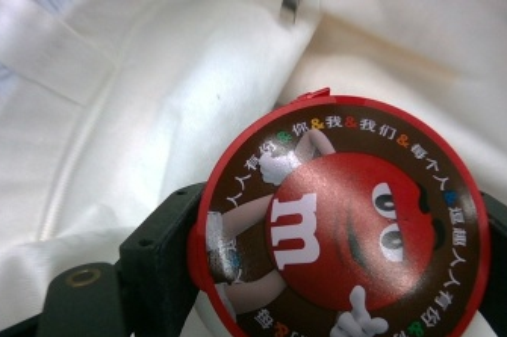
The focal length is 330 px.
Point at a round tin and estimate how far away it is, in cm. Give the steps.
Position in the image: (339, 238)
Opposite edges: (197, 225), (486, 225)
Span in pixels = 486 - 197 = 289 px
Real span ≈ 6.7 cm
Distance from the camera = focal length * real span / span in pixels = 330 * 6.7 / 289 = 7.7 cm
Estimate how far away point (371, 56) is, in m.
0.17
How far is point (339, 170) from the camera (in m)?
0.08
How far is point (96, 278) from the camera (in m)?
0.06
